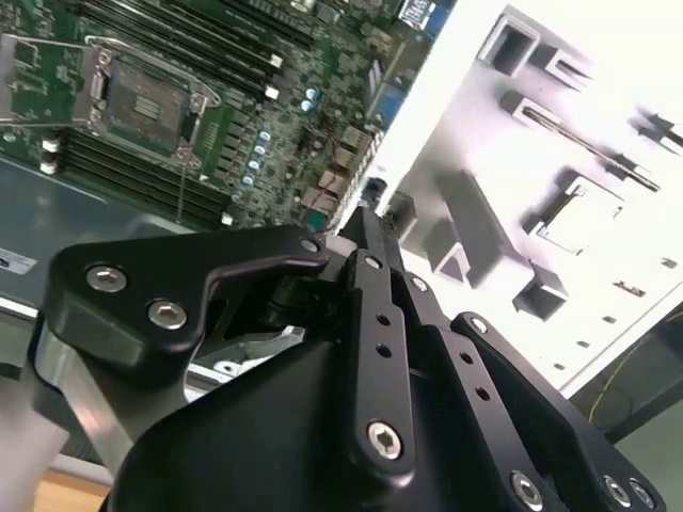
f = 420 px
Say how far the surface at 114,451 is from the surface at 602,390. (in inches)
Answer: Roughly 78.9 in.
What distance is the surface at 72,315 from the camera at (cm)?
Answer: Roughly 6.5 cm.
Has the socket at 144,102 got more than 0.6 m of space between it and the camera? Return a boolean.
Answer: False
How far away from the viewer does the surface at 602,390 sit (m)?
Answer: Roughly 1.668 m.
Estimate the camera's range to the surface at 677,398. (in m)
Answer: Roughly 1.639 m.
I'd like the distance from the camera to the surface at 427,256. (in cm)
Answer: Roughly 40.5 cm.
